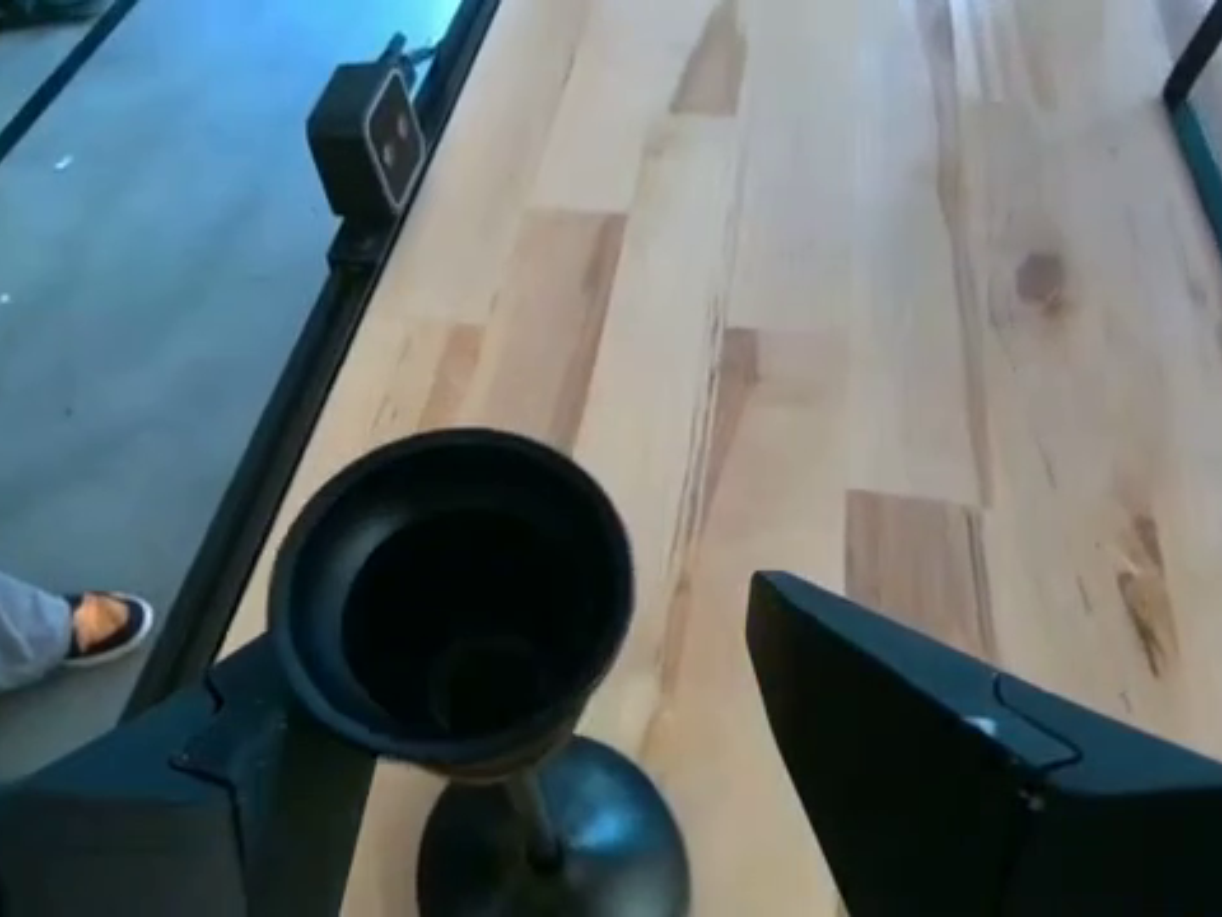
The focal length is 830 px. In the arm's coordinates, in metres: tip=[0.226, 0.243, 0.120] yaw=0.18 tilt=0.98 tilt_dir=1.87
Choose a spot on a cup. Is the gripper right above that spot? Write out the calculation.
Cup: pixel (449, 599)
Where the gripper would land: (587, 599)
Offset right in the image ~ -0.015 m
Offset up in the image ~ -0.006 m
Image right, in the arm's axes = (cos(yaw), sin(yaw)) = (cos(0.18), sin(0.18)) = (0.984, 0.179)
Image up, in the arm's axes = (-sin(yaw), cos(yaw)) = (-0.179, 0.984)
Move = offset right * image right + offset up * image up = -0.015 * (0.984, 0.179) + (-0.006) * (-0.179, 0.984) = (-0.014, -0.009) m
Target = tip + move = (0.226, 0.243) + (-0.014, -0.009) = (0.212, 0.234) m
Length of the move = sqrt((-0.014)**2 + (-0.009)**2) = 0.017 m
Lined up (within 0.02 m)? 0.017 < 0.02, so yes
